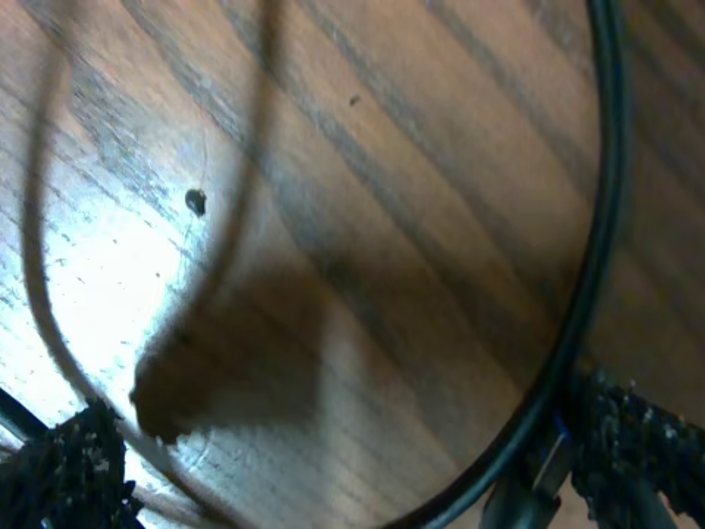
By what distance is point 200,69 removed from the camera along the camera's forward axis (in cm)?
8.5

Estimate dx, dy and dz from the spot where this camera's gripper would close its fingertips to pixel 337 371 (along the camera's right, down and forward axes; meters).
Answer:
(0.002, -0.012, 0.004)

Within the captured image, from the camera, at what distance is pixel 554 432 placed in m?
0.10

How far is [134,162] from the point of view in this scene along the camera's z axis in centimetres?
9.0

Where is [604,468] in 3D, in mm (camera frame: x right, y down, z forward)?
(43, 35, 83)

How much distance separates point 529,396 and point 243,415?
60 millimetres

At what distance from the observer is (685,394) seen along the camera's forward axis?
99 mm

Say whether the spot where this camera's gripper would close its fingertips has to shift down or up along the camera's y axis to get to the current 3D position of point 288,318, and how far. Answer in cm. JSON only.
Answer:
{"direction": "up", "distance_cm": 2.4}

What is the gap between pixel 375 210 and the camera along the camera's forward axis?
3.58 inches

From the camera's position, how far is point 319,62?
0.279ft

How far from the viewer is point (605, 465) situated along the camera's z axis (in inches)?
3.27

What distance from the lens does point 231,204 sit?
0.299 ft

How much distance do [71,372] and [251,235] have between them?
0.168 feet

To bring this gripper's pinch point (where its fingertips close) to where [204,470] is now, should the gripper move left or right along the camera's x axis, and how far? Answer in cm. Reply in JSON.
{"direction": "left", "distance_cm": 2.8}

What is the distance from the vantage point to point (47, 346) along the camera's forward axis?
9.9 cm

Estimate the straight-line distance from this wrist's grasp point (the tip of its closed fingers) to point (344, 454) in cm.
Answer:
1.2

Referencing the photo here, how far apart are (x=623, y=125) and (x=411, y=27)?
0.136ft

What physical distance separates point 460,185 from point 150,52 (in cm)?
6.2

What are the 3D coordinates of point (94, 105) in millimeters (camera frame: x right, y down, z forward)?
(-49, -30, 87)

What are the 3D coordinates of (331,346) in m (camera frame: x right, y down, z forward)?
(-0.004, 0.017, 0.098)

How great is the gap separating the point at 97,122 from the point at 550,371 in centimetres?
10.1

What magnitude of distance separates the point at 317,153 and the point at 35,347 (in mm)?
74
